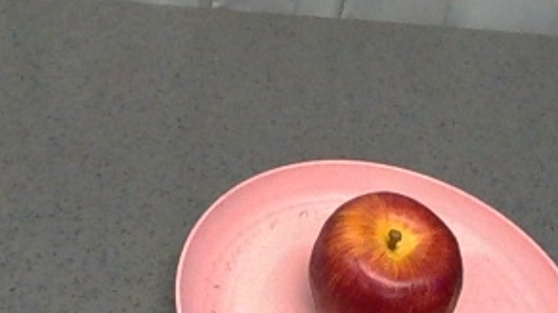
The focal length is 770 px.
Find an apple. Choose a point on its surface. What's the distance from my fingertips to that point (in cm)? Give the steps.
Where the fingertips would meet: pixel (265, 216), depth ≈ 10.2 cm
Apple: pixel (386, 275), depth ≈ 37.8 cm
Ahead = object depth - fingertip depth = 37.8 - 10.2 = 27.6 cm
Right of the fingertips ≈ 8.8 cm
Down from the fingertips ≈ 8.0 cm
Distance = √(ahead² + right² + down²) = √(27.6² + 8.8² + 8.0²) = 30.1 cm
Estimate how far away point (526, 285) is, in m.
0.45
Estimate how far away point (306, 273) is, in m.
0.45
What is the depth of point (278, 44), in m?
0.70
